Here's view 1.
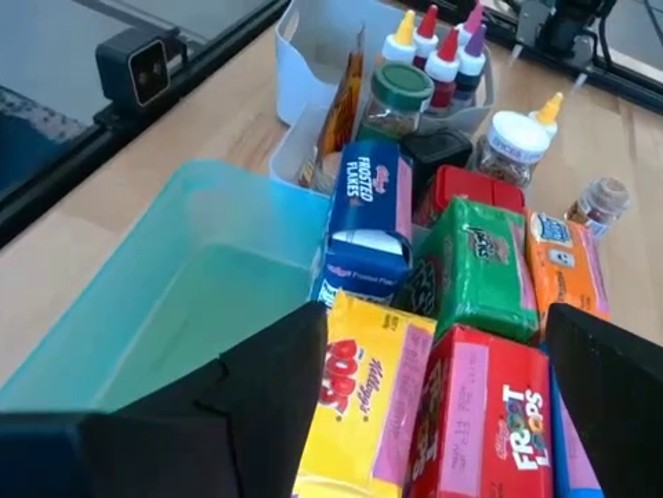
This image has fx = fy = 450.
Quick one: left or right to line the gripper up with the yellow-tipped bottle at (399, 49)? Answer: left
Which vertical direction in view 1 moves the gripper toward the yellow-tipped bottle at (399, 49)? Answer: up
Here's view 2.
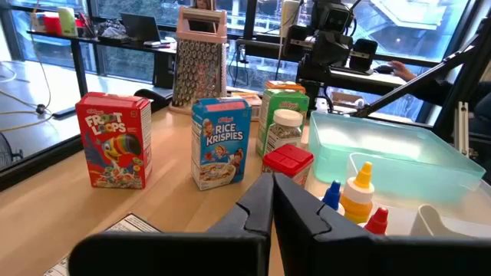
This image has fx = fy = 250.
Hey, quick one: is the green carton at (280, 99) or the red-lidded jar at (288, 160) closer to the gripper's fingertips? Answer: red-lidded jar
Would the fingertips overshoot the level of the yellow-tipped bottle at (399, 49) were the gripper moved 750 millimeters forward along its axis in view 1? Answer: yes
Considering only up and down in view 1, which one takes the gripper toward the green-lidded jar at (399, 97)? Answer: up
